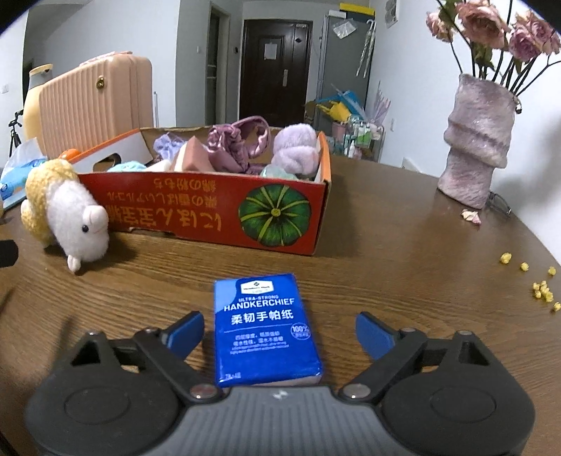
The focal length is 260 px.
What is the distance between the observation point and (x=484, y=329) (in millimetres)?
169

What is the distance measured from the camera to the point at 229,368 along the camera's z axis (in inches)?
4.57

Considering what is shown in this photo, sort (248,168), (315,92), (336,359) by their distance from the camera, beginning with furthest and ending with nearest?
(315,92) → (248,168) → (336,359)

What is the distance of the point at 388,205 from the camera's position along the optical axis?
0.340 meters

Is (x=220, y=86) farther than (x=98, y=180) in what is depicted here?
Yes

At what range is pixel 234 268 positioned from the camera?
21.3 cm

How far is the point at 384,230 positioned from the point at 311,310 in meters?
0.155

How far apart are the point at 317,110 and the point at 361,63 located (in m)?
0.761

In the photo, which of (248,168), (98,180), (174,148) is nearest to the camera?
(98,180)

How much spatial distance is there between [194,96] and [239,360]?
11.022ft

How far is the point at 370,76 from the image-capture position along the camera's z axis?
2.215 metres

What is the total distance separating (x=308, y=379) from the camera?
4.65 inches

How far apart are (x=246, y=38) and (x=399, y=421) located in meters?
5.038

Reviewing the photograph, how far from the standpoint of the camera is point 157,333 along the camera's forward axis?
92mm

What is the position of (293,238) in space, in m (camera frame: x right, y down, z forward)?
(0.011, -0.013, 0.222)

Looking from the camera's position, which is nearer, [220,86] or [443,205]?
[443,205]

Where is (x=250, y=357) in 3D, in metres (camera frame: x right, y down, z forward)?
(-0.015, 0.051, 0.122)

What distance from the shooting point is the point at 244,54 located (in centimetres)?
354.8

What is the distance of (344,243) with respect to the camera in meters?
0.254

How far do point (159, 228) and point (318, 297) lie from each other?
0.162 meters

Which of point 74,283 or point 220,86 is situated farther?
point 220,86

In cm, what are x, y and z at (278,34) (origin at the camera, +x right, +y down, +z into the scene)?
(-5.0, -371.7, 326.3)

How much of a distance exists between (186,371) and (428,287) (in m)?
0.217
